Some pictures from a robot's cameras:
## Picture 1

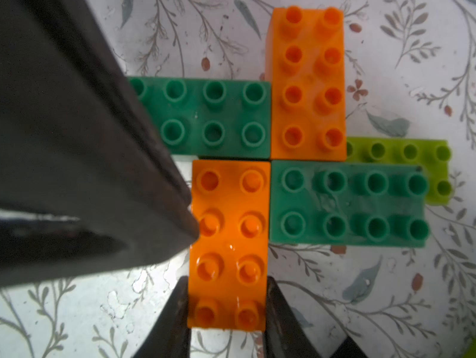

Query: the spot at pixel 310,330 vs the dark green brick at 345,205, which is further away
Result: The spot at pixel 310,330 is further.
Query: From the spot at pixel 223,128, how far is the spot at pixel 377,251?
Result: approx 11.5cm
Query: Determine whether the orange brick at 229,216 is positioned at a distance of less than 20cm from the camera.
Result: yes
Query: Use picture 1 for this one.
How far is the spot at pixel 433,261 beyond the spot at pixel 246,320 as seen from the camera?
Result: I'd say 4.3cm.
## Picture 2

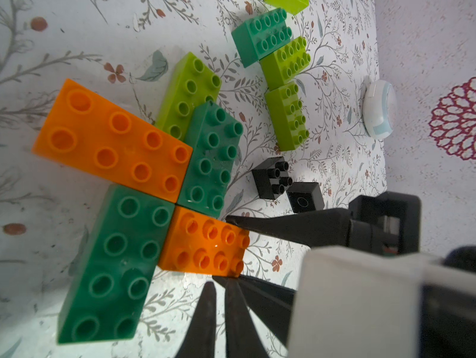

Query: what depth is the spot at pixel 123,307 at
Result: The depth is 8.9cm.
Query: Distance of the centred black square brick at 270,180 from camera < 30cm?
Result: yes
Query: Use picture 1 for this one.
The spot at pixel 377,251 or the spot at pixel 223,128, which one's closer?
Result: Closer: the spot at pixel 223,128
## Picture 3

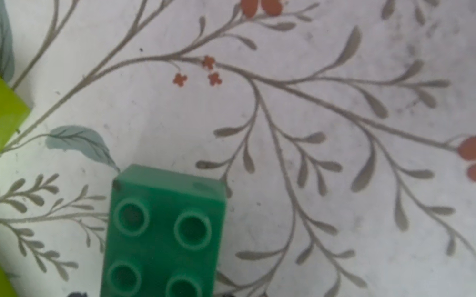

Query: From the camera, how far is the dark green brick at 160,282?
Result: I'd estimate 8.6cm.
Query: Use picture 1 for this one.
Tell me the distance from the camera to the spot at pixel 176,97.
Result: I'd estimate 9.0cm.
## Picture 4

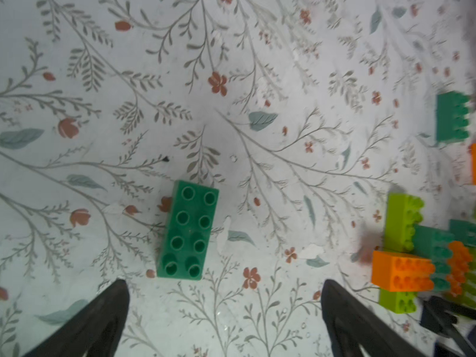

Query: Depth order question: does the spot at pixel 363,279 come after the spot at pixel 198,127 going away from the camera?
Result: yes
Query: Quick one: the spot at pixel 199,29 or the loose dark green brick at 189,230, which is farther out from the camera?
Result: The farther one is the spot at pixel 199,29.
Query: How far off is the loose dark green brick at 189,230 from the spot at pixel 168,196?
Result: 3.2cm or so.
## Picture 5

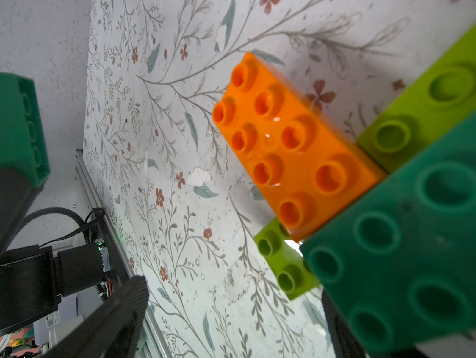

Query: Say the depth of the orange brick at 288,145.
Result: About 7.0cm.
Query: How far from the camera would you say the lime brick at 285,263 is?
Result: 9.4cm, roughly.
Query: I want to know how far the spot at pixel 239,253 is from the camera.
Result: Around 14.1cm.
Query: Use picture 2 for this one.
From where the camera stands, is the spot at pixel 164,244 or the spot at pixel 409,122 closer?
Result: The spot at pixel 164,244 is closest.
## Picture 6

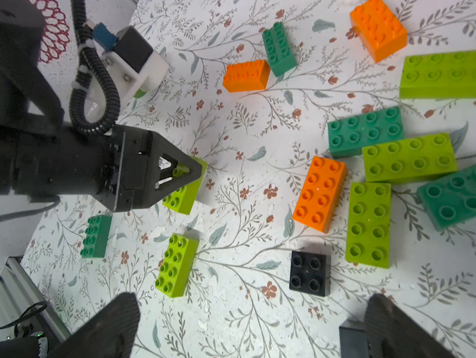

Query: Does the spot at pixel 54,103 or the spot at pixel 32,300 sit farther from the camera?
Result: It's the spot at pixel 32,300.
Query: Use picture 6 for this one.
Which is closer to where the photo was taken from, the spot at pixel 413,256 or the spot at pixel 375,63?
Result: Pretty sure it's the spot at pixel 413,256.
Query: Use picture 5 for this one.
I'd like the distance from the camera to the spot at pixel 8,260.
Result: Somewhere near 22.5cm.
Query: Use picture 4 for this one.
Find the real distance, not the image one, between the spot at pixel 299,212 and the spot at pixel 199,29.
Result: 17.5cm or so.
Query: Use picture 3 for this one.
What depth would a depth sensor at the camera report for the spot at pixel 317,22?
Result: Maybe 10.2cm.
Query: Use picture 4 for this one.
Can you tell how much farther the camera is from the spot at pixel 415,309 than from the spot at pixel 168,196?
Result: Roughly 7.0cm.
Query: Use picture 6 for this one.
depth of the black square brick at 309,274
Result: About 20.8cm.
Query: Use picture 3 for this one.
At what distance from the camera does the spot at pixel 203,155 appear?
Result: Around 10.5cm.
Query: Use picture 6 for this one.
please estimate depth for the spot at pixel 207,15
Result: Depth: 46.2cm.
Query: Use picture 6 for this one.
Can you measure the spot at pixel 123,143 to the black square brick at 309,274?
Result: Roughly 18.8cm.
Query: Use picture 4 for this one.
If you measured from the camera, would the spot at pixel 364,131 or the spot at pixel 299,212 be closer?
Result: The spot at pixel 299,212 sits closer.
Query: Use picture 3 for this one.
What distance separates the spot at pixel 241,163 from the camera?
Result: Looks like 10.6cm.
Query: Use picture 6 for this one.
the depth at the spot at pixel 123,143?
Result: Its depth is about 20.1cm.
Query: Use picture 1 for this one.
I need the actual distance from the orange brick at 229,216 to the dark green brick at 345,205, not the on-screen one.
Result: It comes to 5.0cm.
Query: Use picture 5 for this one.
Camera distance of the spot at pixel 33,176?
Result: I'd say 11.6cm.
